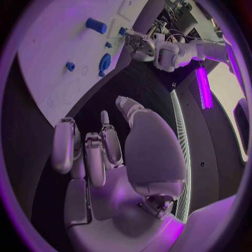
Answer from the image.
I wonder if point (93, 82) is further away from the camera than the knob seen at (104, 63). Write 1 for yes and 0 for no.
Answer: 1
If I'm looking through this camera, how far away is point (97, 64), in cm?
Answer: 20.6 cm.
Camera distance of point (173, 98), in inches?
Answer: 100.1 in.
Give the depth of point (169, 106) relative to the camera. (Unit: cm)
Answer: 217.1 cm.
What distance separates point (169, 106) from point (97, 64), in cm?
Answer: 263.7 cm.
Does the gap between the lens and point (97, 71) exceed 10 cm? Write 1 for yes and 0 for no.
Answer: 1
